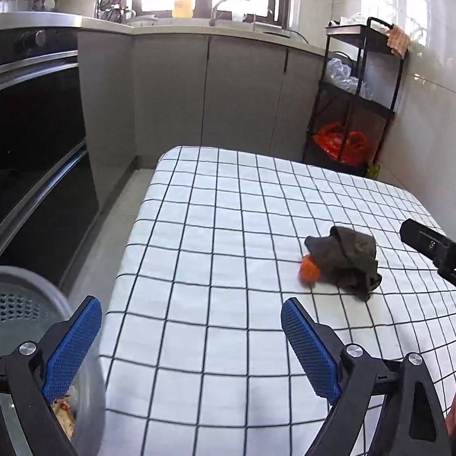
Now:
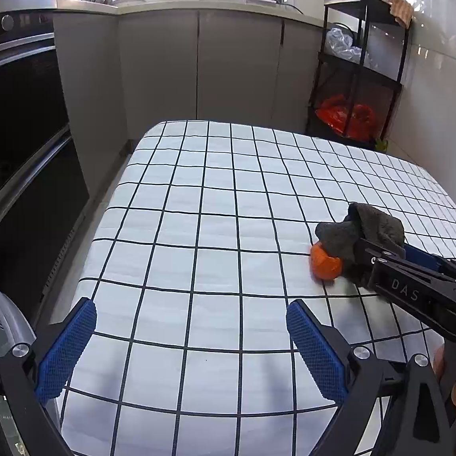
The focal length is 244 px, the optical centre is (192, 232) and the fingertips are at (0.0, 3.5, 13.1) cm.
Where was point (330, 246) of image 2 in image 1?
[316, 256]
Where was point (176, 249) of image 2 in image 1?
[196, 254]
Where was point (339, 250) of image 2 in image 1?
[324, 259]
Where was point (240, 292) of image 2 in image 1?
[246, 287]
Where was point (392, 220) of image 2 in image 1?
[366, 238]
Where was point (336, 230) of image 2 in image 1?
[321, 243]
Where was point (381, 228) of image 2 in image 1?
[356, 243]
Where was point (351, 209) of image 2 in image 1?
[332, 229]
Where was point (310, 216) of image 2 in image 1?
[301, 232]
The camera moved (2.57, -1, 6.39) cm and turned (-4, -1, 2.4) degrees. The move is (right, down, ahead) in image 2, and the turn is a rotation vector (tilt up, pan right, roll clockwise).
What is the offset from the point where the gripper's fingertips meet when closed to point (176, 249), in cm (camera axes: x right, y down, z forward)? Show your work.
Match in image 1: (196, 254)
Lens distortion: small
Without the rotation = (196, 254) rotated by (4, 1, -2.4) degrees = (201, 237)
Disparity in x = 201 - 176 = 25 px
Pixels from centre = 201 - 192 = 9 px
Depth = (focal length * move right - pixels from centre * move ahead) / disparity = (244 * 2.57 - 9 * 6.39) / 25 = (627.08 - 57.51) / 25 = 569.57 / 25 = 22.8 cm
Right of the camera = (x - centre x) * depth / focal length = (176 - 192) * 22.8 / 244 = -1.5 cm
Down from the camera = (y - centre y) * depth / focal length = (249 - 232) * 22.8 / 244 = 1.6 cm
Offset = (right, down, depth) - fingertips = (-1.5, 1.6, 22.8) - (0.0, 3.5, 13.1) = (-1.5, -1.9, 9.7) cm
If I closed now, would that point be between the fingertips? no
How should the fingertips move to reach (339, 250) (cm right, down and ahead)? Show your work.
Match in image 1: (324, 259)
Lens distortion: too large to triangulate
Depth: about 17.6 cm
Right of the camera: about 12.3 cm
Down from the camera: about 1.5 cm
Offset = (right, down, depth) - fingertips = (12.3, 1.5, 17.6) - (0.0, 3.5, 13.1) = (12.3, -2.0, 4.5) cm
If I closed now, would that point be between the fingertips? no
